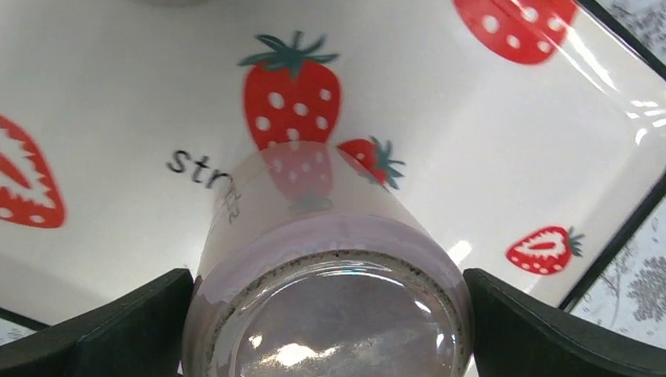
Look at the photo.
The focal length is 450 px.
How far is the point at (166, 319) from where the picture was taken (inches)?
It's 4.7 in away.
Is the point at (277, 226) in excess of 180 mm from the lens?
No
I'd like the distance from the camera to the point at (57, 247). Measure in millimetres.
Around 214 mm.
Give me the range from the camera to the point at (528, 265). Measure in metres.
Looks like 0.257 m.
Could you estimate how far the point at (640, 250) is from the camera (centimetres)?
Depth: 27.3 cm.
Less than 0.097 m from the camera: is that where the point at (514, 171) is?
No
